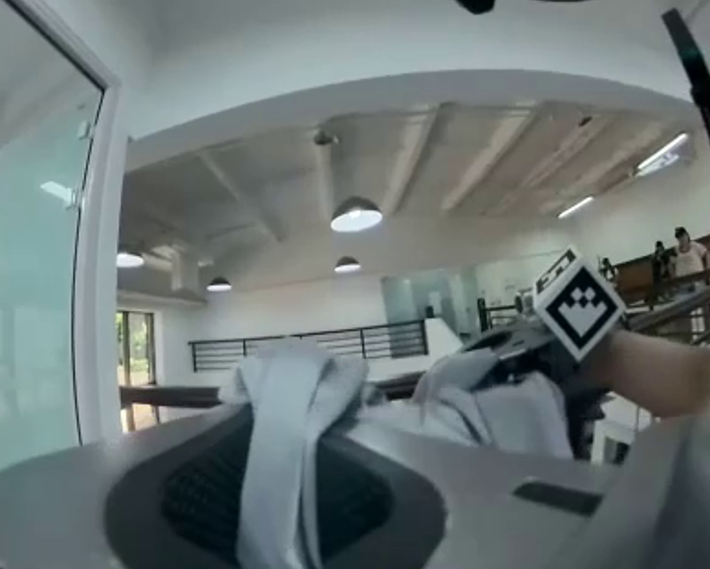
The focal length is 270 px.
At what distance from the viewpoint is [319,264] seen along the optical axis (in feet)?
19.001

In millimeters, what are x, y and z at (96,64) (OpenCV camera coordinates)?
(-937, -884, 572)

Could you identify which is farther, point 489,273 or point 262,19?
point 489,273

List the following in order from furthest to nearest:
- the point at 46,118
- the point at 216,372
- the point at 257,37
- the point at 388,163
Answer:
1. the point at 216,372
2. the point at 388,163
3. the point at 257,37
4. the point at 46,118

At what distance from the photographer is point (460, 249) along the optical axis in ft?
20.047

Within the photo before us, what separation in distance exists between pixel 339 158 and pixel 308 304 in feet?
10.338

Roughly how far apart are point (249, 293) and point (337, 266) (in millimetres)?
2090

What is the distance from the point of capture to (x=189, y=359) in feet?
18.218

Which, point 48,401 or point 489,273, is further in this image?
point 489,273

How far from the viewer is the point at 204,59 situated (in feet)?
3.154

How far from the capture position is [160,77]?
937 millimetres

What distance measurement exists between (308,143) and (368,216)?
4.952 feet

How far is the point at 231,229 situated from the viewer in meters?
4.789

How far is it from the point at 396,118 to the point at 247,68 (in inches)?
107.88

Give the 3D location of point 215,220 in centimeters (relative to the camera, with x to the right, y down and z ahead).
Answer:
(-240.4, -113.8, 431.2)

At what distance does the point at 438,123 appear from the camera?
11.427 feet

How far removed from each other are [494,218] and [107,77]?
704.8cm

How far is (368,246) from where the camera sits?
19.542 ft

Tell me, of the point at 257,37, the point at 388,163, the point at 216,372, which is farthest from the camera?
the point at 216,372

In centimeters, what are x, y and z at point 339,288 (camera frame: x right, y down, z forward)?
(-32.3, 8.0, 594.4)

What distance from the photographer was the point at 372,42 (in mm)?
998

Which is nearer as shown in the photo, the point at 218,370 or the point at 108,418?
the point at 108,418

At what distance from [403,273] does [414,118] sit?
3.326 metres
